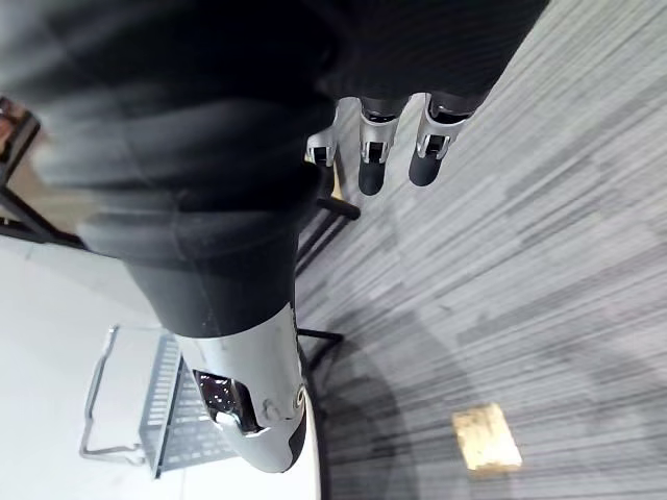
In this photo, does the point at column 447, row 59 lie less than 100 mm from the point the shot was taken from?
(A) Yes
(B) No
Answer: (A) Yes
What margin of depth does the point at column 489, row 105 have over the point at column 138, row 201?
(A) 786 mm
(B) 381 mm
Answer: (A) 786 mm
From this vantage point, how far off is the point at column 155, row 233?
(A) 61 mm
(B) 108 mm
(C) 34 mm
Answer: (A) 61 mm
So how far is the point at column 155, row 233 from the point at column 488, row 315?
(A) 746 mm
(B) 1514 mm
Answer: (A) 746 mm
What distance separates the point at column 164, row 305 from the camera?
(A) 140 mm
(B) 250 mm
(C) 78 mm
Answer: (C) 78 mm
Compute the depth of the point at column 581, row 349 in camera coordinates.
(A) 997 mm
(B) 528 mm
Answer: (B) 528 mm
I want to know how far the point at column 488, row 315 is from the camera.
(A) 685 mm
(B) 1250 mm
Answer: (A) 685 mm
